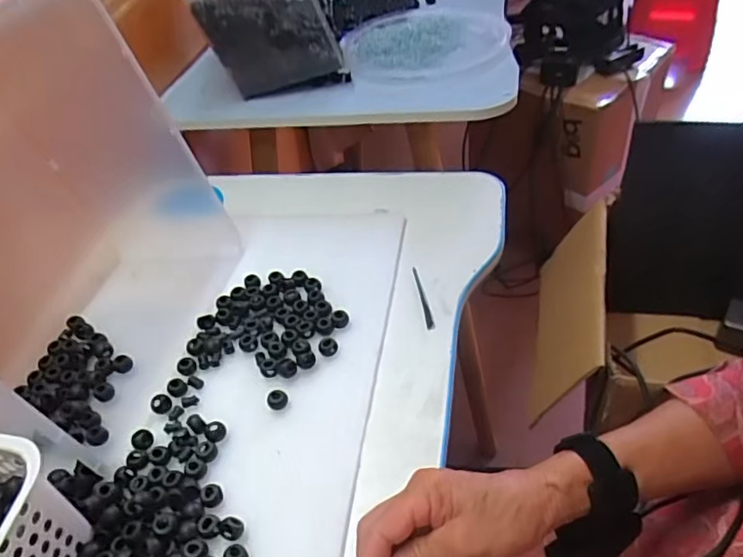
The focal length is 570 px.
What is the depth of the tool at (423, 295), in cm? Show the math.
Edges: (416, 267), (431, 330)
Real size parallel to the image plane ~ 6.7 cm
Apparent size = sqrt((431 - 416)**2 + (330 - 267)**2) = 65 px
Distance = focal length * real size / apparent size = 570 * 6.7 / 65 = 58.8 cm
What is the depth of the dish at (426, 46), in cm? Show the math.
Edges: (345, 59), (510, 30)
Real size parallel to the image plane ~ 24.6 cm
Apparent size = sqrt((510 - 345)**2 + (59 - 30)**2) = 168 px
Distance = focal length * real size / apparent size = 570 * 24.6 / 168 = 83.5 cm
